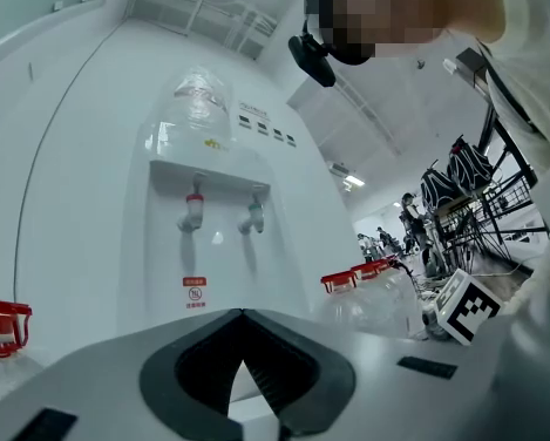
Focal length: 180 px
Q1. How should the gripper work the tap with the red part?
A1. Gently, taking care as the water may be hot

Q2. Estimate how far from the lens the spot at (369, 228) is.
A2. 23.1 ft

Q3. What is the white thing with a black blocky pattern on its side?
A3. A cube with a visual marker

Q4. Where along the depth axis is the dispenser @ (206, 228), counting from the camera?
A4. 0.9 ft

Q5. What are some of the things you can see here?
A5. Taps, clear jugs, backpacks, a patterned marker cube, people

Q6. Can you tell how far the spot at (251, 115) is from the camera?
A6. 3.6 ft

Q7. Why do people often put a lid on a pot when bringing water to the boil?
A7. The lid keeps heat and steam in, so the water boils sooner.

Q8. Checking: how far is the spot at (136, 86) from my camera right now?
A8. 1.9 ft

